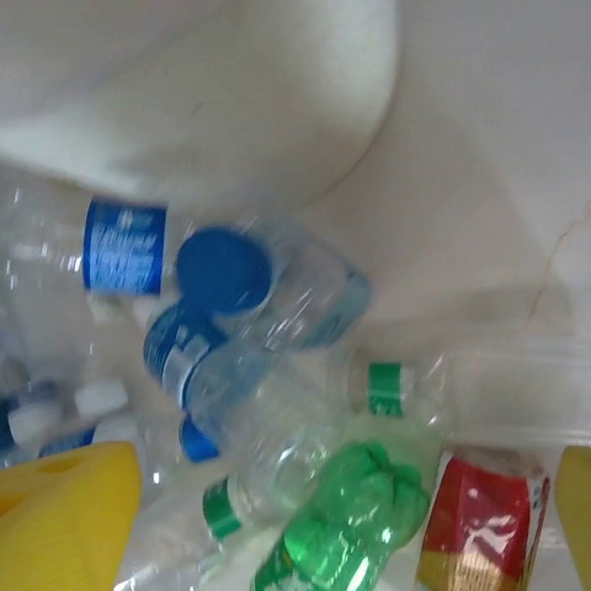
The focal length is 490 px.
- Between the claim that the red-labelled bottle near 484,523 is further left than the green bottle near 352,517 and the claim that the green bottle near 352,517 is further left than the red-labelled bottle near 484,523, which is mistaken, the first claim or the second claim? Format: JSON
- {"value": "the first claim"}
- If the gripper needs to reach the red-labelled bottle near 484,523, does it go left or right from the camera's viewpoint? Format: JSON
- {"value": "right"}
